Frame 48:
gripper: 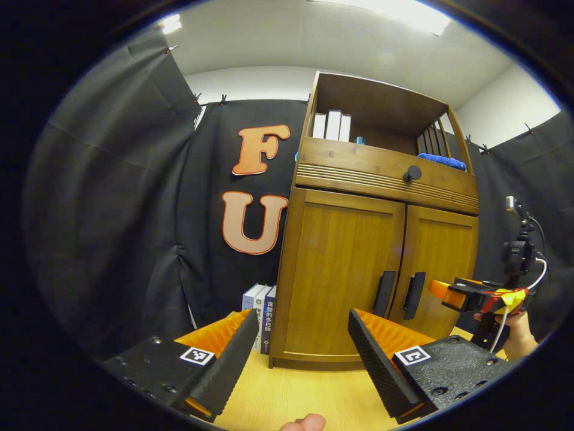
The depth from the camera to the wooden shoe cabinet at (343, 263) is 0.396 m.
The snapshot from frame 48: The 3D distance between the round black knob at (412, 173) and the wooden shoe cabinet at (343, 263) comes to 0.285 m.
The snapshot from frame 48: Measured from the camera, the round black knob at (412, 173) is 0.363 m away.
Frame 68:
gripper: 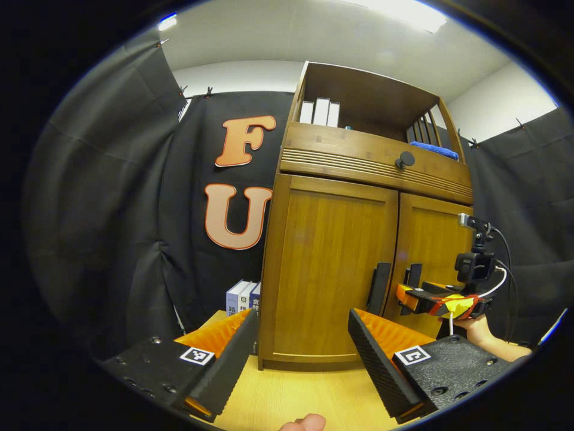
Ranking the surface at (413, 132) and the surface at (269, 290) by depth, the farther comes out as the surface at (413, 132).
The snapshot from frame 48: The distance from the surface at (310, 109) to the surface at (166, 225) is 0.803 m.
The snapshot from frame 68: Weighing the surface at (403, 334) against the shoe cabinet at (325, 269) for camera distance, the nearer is the surface at (403, 334).
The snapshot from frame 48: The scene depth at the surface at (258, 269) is 0.839 m.
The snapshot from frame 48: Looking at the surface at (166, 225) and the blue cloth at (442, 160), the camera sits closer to the blue cloth at (442, 160).
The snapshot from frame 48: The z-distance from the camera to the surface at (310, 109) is 0.482 m.
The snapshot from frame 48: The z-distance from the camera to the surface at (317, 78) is 0.526 m.
